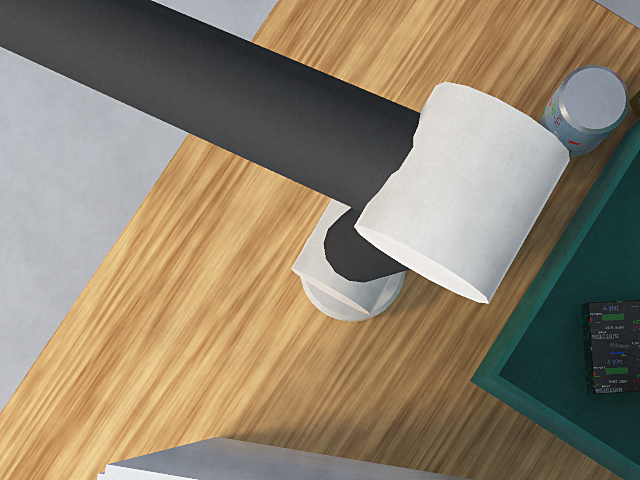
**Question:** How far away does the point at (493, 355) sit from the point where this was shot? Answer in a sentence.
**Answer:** It's 4.2ft away.

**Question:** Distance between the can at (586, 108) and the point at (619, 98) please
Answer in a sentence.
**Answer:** It's about 0.1ft.

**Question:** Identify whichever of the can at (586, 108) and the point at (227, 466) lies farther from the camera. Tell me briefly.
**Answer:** The can at (586, 108).

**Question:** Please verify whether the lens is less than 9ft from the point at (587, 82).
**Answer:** Yes

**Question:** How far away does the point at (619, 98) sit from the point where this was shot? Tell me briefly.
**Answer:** Estimated at 4.2ft.

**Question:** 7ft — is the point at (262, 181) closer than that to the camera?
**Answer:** Yes

